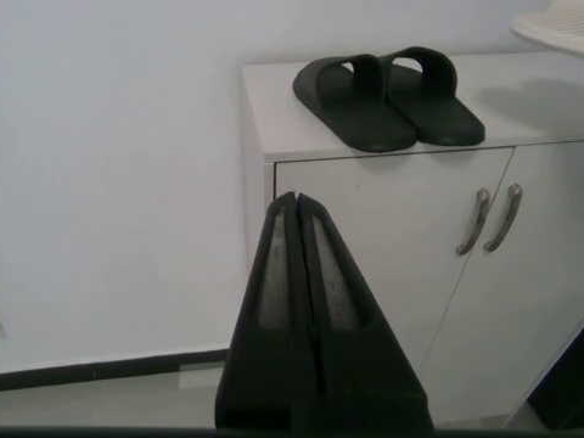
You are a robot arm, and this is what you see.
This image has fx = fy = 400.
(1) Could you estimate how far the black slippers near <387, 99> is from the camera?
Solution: Roughly 40.4 cm.
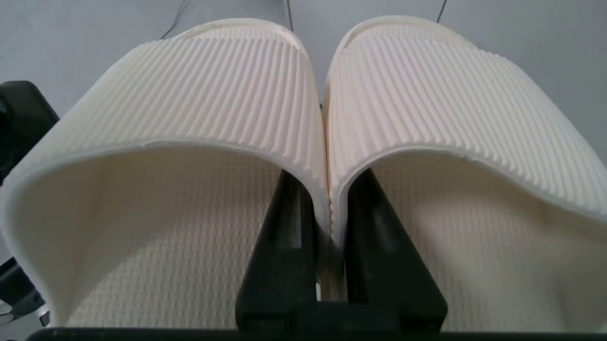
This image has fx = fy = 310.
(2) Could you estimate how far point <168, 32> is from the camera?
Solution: Roughly 97.9 cm.
